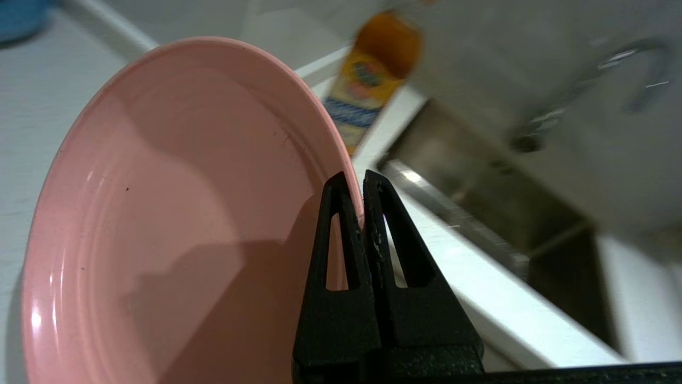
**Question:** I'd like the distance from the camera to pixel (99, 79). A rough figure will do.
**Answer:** 427mm.

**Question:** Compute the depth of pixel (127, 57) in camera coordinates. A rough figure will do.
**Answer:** That's 454mm.

